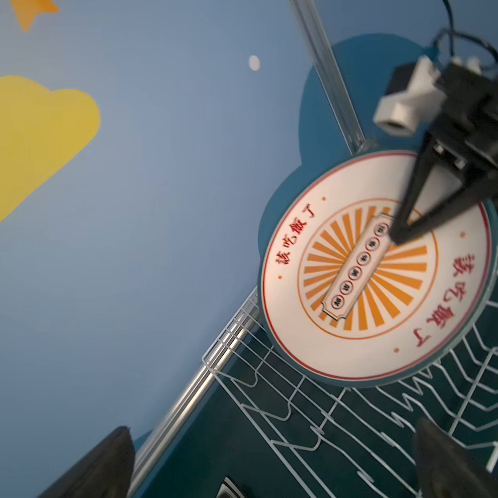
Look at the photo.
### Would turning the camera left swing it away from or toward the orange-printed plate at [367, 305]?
Away from

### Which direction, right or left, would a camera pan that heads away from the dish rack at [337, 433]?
Left

